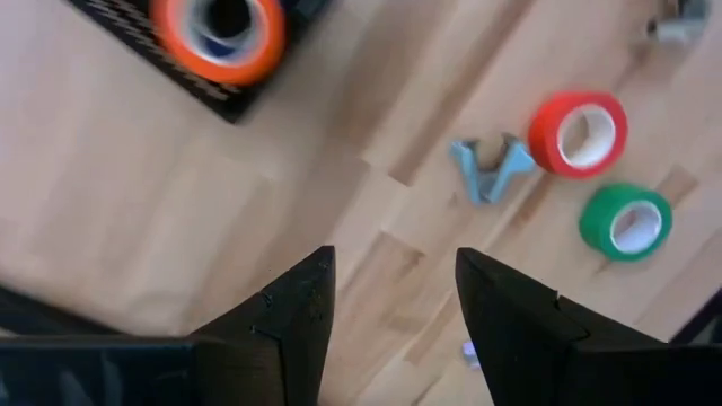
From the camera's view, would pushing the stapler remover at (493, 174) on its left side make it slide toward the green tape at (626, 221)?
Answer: Yes
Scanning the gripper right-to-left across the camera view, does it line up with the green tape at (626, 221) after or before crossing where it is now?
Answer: Before
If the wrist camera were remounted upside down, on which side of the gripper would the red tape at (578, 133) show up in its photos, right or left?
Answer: Left
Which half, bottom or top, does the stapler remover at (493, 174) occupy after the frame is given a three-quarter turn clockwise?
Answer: Top
